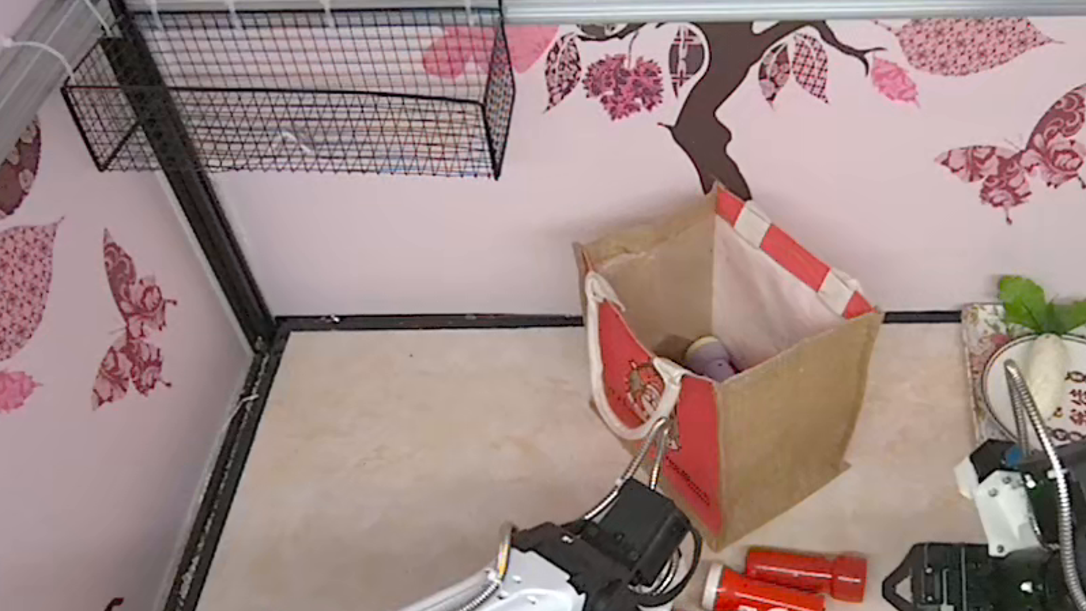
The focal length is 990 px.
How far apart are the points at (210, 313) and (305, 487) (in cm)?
27.1
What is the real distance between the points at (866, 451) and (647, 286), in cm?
30.7
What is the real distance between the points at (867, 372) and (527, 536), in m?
0.439
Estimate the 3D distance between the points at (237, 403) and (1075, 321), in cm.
102.7
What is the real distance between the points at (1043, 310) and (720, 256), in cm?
41.2
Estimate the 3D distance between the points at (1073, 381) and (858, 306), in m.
0.373
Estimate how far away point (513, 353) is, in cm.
120.5
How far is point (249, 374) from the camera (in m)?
1.245
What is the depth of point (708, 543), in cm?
102.5
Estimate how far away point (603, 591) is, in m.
0.652
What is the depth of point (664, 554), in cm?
75.1
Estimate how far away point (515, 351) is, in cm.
120.5
